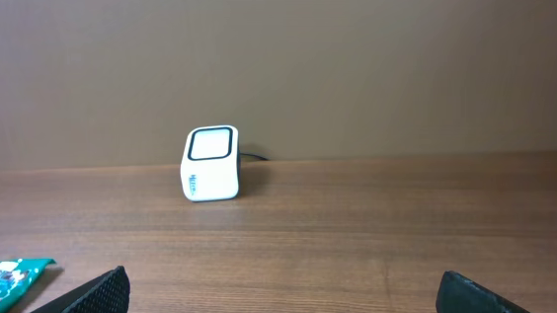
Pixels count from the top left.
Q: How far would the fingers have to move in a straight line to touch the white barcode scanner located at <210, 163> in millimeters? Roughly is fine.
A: 427
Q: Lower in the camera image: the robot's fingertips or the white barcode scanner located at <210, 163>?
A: the robot's fingertips
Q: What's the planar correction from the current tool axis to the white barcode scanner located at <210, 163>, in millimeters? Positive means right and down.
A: (-117, 131)
